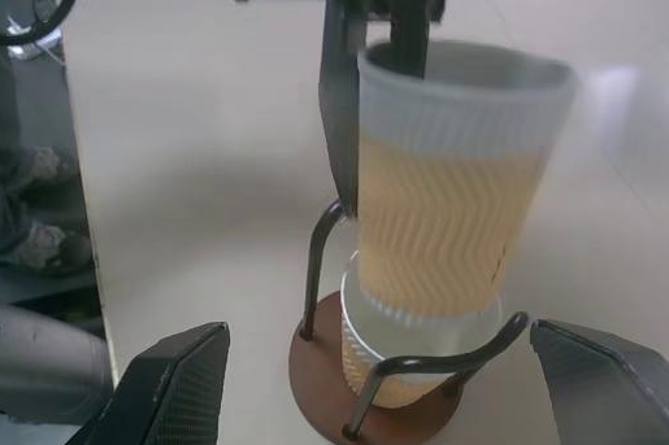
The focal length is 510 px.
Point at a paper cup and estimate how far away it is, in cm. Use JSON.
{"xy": [456, 142], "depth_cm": 14.0}
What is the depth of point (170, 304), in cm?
32.0
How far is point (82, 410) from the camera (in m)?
0.50
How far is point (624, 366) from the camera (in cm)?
7.4
